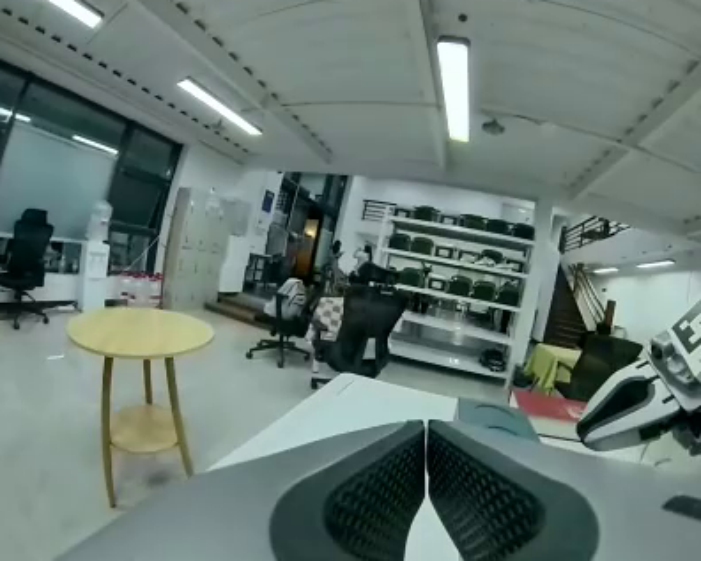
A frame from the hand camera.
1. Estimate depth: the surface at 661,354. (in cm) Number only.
15
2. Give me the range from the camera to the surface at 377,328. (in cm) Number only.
198
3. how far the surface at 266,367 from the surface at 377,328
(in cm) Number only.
140
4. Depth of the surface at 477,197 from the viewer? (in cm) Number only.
514
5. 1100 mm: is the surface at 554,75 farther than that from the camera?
Yes
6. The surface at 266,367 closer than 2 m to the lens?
No
